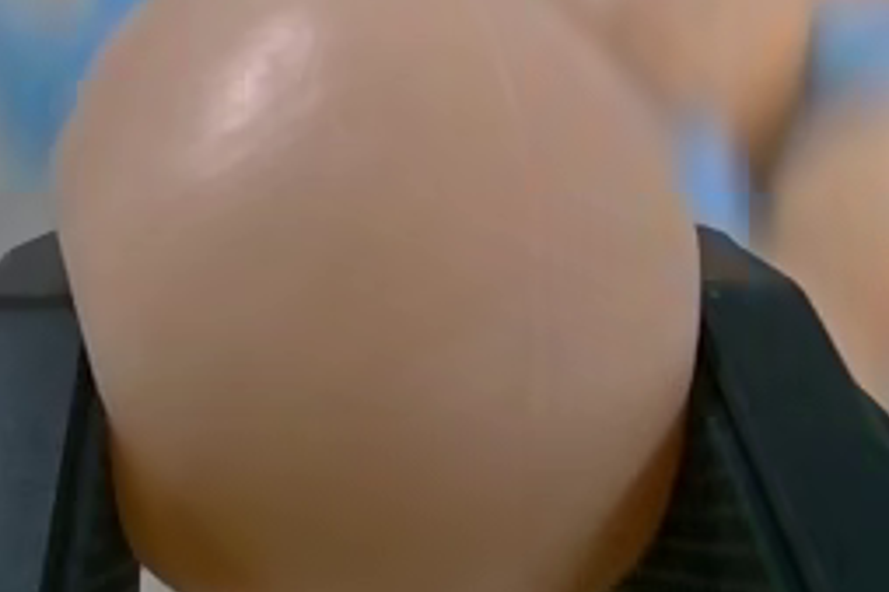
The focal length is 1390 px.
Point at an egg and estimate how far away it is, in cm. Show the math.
Pixel: (383, 239)
Opposite edges: (89, 353), (690, 221)
Size in the image = √((690 − 89)² + (353 − 221)²) = 615 px
Actual size ≈ 3.2 cm
Depth = focal length × actual size / size in the image = 1390 × 3.2 / 615 = 7.2 cm
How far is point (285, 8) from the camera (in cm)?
7.3
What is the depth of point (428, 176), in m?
0.067
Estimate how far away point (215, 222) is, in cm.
6.8
